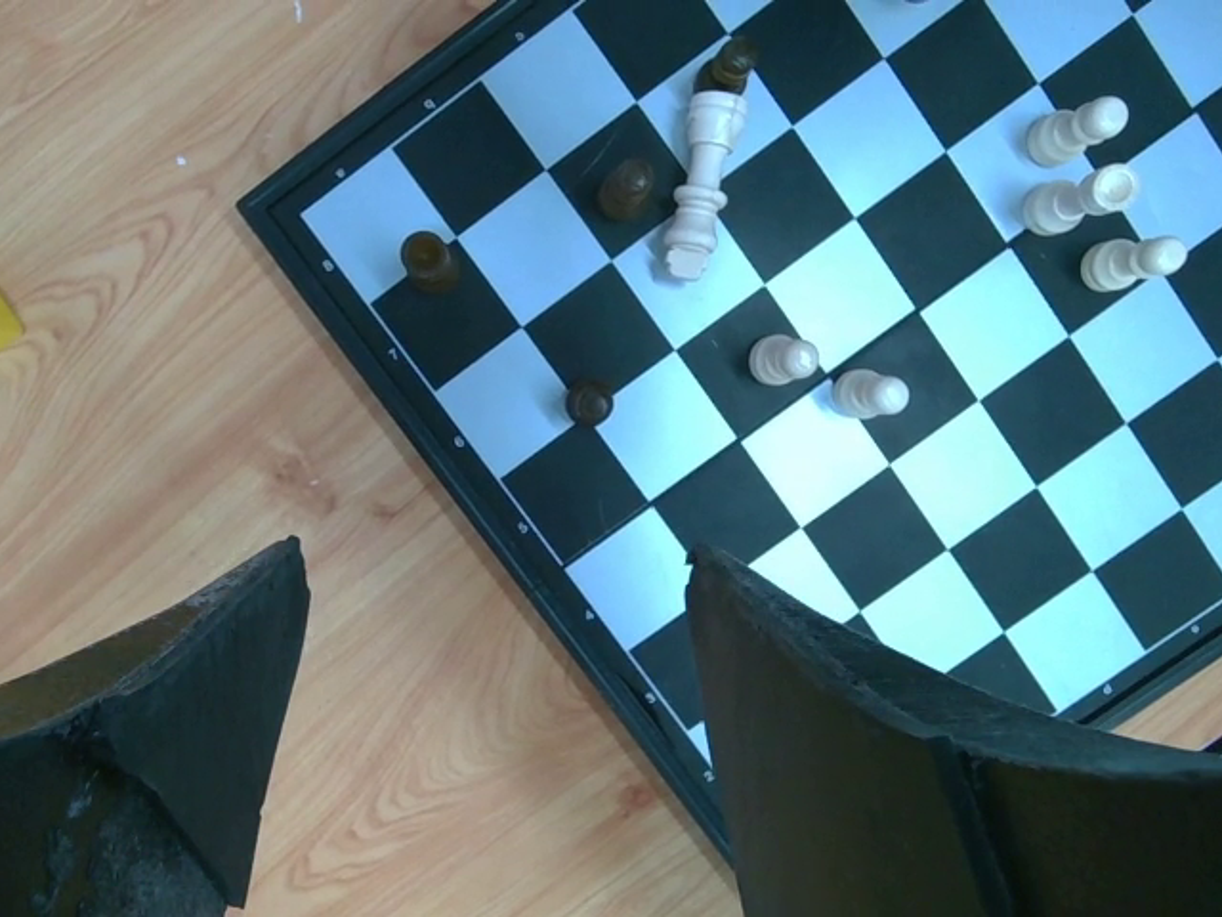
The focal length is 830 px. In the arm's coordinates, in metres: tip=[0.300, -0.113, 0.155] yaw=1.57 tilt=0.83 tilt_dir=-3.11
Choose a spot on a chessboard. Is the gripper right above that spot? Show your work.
Chessboard: pixel (1037, 526)
Going straight down, the gripper lands at: (509, 496)
Error right in the picture: about 0.176 m
Error up in the picture: about -0.008 m
Picture right, in the arm's axes = (cos(yaw), sin(yaw)) = (cos(1.57), sin(1.57)) = (0.001, 1.000)
Picture up, in the arm's axes = (-sin(yaw), cos(yaw)) = (-1.000, 0.001)
Move = error right * picture right + error up * picture up = 0.176 * (0.001, 1.000) + (-0.008) * (-1.000, 0.001) = (0.008, 0.176) m
Goal = tip + move = (0.300, -0.113) + (0.008, 0.176) = (0.308, 0.063) m
Distance to move = sqrt(0.008^2 + 0.176^2) = 0.176 m
Lined up (within 0.02 m)? 0.176 >= 0.02, so no
